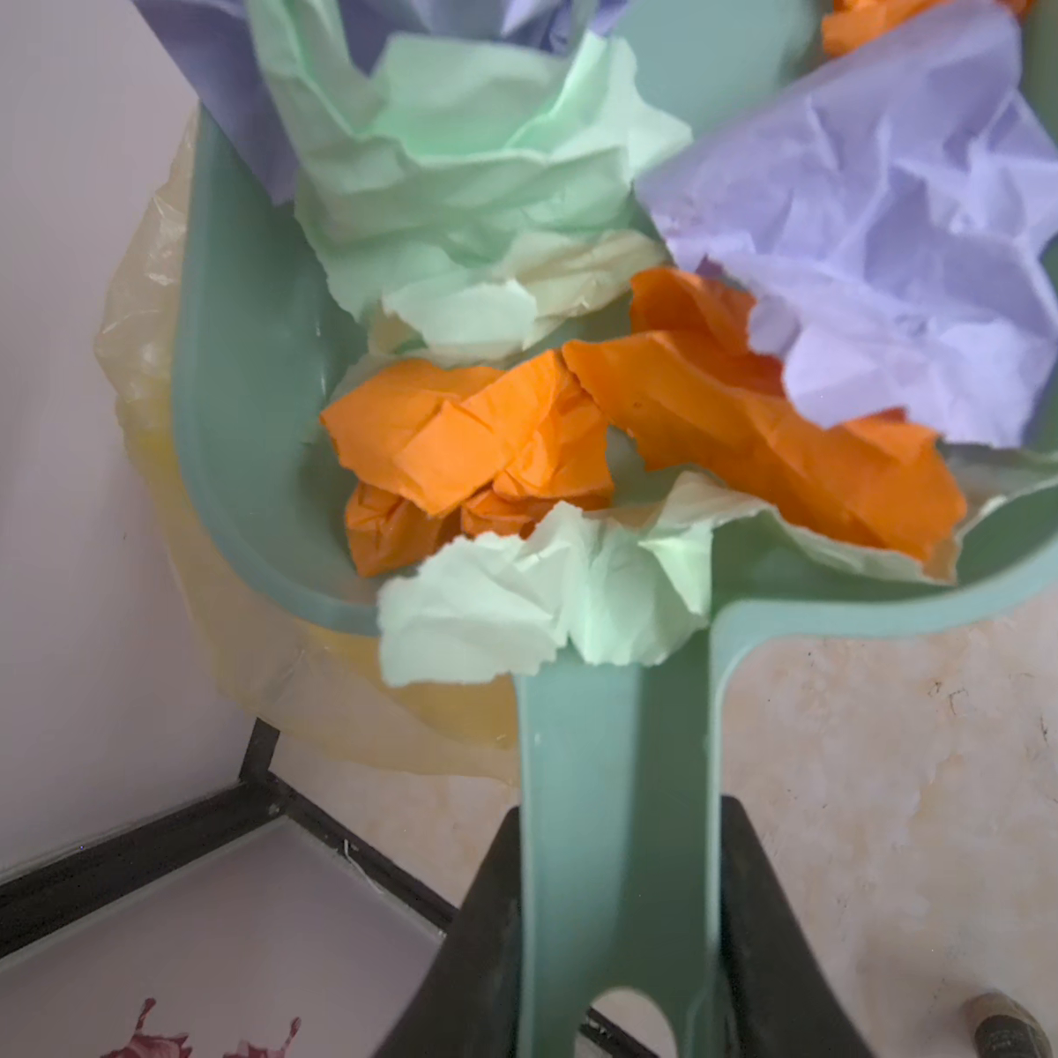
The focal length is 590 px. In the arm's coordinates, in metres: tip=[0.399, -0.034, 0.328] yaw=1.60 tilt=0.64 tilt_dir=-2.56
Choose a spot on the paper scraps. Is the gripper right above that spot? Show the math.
Paper scraps: at (492, 182)
Going straight down, the gripper lands at: (606, 848)
Offset right in the image ≈ -0.011 m
Offset up in the image ≈ 0.097 m
Image right, in the arm's axes = (cos(yaw), sin(yaw)) = (cos(1.60), sin(1.60)) = (-0.029, 1.000)
Image up, in the arm's axes = (-sin(yaw), cos(yaw)) = (-1.000, -0.029)
Move = offset right × image right + offset up × image up = -0.011 × (-0.029, 1.000) + 0.097 × (-1.000, -0.029) = (-0.097, -0.014) m
Target = tip + move = (0.399, -0.034) + (-0.097, -0.014) = (0.302, -0.048) m
Distance to move = √((-0.097)² + (-0.014)²) = 0.098 m
Lined up (within 0.02 m)? 0.098 ≥ 0.02, so no
